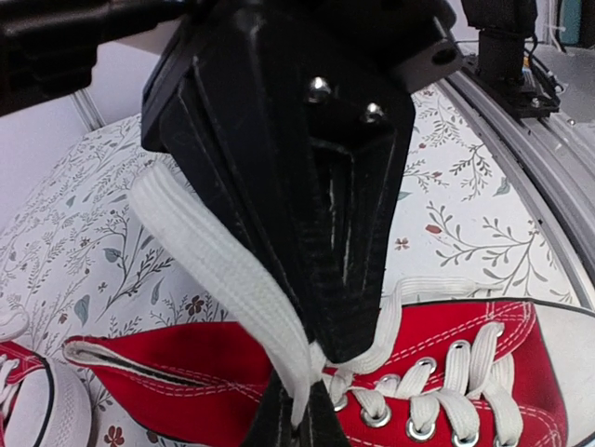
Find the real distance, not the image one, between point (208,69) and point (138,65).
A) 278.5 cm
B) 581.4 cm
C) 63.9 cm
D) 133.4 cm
C
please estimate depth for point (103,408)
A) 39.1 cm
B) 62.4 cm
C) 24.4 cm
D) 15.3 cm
D
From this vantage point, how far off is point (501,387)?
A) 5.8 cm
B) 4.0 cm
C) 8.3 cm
C
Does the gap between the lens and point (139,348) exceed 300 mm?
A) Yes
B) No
B
